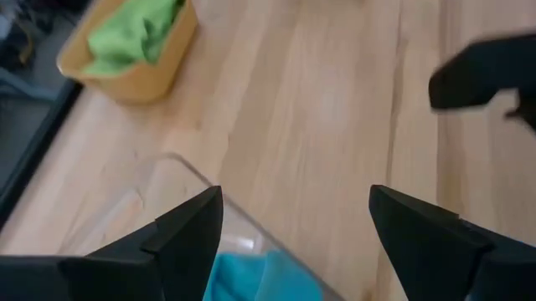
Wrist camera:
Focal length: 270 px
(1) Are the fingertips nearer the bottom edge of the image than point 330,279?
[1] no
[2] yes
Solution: [1] no
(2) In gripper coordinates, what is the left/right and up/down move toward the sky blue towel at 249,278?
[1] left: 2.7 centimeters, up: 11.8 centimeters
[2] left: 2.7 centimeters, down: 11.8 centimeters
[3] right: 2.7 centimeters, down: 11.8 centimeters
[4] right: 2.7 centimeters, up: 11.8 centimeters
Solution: [2] left: 2.7 centimeters, down: 11.8 centimeters
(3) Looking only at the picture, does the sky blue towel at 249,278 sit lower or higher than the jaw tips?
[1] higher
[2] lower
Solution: [2] lower
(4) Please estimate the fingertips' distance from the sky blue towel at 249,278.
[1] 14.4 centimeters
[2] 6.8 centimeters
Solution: [1] 14.4 centimeters
